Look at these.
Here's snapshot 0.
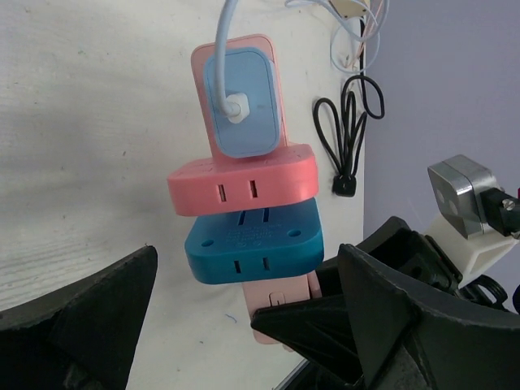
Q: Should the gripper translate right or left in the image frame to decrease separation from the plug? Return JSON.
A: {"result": "right"}
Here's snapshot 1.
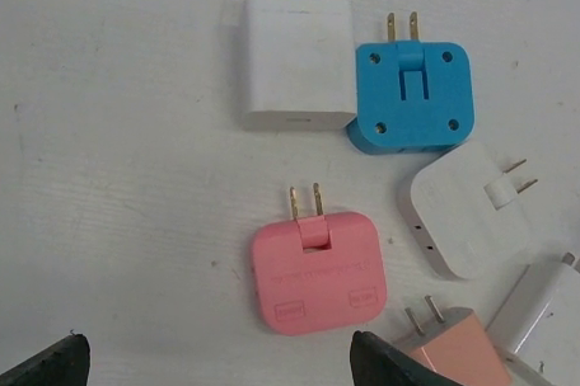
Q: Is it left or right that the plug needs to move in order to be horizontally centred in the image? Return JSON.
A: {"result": "left"}
